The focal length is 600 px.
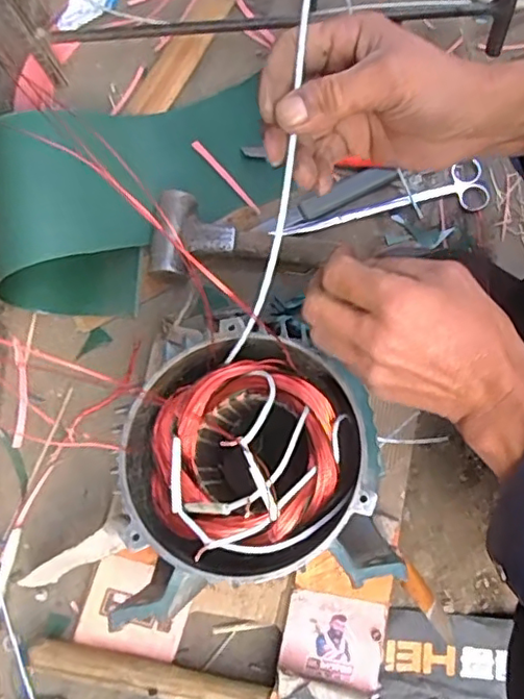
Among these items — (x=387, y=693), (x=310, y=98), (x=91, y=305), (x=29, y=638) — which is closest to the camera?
(x=310, y=98)

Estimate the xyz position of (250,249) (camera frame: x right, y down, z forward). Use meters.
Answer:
(-0.007, -0.107, 0.636)

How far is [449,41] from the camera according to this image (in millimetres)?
675

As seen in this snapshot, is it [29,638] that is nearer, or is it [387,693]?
[387,693]

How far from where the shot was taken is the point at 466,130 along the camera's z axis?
330 millimetres

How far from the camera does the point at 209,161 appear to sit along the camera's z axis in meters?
0.693

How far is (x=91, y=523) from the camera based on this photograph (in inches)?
24.73

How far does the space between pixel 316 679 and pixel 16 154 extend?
58.0 cm

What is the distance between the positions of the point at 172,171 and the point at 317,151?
0.361 metres

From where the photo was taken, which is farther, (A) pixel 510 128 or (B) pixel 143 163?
(B) pixel 143 163

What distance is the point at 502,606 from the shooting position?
0.573 m

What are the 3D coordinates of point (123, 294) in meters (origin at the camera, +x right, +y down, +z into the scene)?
(-0.143, -0.062, 0.686)

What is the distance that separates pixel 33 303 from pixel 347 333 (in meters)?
0.418

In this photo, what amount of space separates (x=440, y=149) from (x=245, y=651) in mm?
483

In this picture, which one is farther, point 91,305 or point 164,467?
point 91,305

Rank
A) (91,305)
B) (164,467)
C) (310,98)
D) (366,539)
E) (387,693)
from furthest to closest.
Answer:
1. (91,305)
2. (387,693)
3. (366,539)
4. (164,467)
5. (310,98)

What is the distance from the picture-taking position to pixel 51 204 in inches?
24.26

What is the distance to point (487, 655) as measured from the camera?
556 millimetres

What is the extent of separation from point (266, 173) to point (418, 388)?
0.410 metres

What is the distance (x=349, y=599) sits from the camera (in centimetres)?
57.0

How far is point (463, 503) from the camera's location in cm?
59.1

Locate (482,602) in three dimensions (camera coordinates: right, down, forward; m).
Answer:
(0.221, 0.250, 0.576)

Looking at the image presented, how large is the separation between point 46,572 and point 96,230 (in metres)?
0.320
